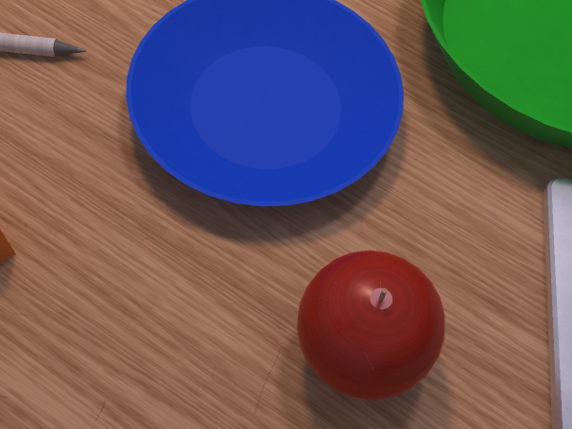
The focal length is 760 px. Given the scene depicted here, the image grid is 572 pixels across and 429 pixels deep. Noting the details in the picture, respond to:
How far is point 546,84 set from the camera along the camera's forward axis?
51.7 centimetres

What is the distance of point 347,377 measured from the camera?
0.368 m

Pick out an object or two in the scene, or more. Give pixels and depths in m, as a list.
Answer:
- plate [265,94]: 0.501 m

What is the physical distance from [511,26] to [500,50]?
0.025 meters

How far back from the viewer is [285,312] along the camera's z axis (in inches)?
17.12

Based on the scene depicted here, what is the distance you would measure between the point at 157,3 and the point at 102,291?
218 millimetres

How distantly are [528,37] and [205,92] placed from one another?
233 millimetres

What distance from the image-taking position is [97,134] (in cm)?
48.5

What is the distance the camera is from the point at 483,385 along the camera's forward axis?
0.420 metres

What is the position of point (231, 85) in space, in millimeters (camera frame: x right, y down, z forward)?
(-36, -85, 504)

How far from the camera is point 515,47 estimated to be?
1.743 ft

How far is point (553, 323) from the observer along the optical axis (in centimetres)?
42.8

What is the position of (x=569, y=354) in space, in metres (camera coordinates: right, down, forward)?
(0.158, 0.078, 0.417)

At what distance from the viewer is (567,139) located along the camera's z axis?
18.50 inches
